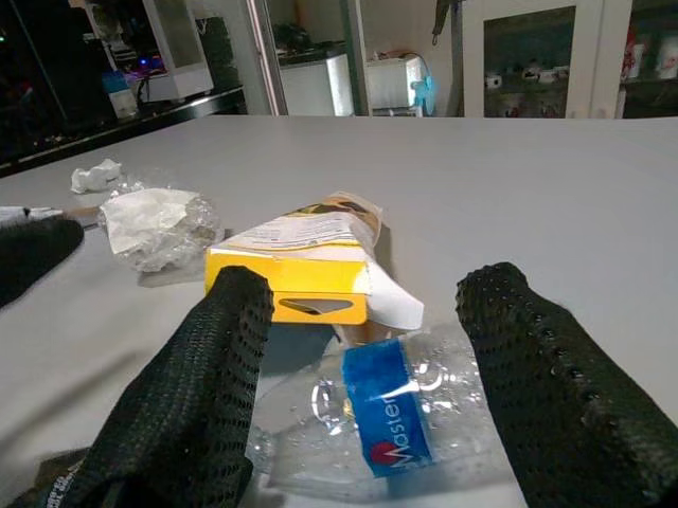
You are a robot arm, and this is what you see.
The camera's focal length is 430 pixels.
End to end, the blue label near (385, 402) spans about 2 in.
